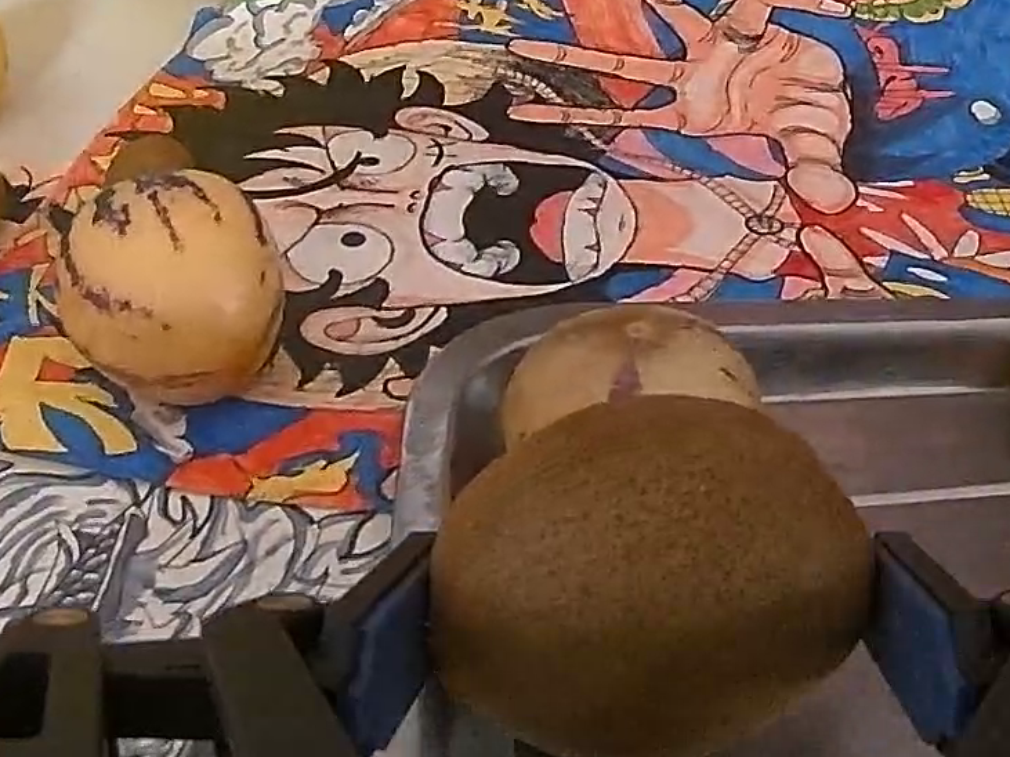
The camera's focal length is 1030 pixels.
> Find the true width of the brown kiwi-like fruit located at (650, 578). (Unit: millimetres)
55 millimetres
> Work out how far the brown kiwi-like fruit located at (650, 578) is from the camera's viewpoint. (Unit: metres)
0.118 metres
